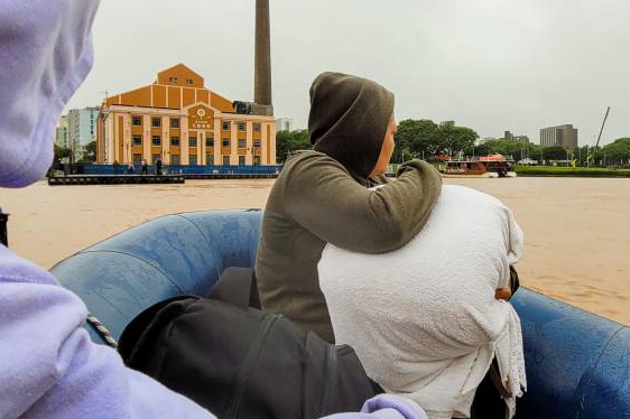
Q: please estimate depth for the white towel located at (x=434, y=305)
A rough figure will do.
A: 144 cm
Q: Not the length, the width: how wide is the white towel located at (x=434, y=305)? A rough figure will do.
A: 57 cm
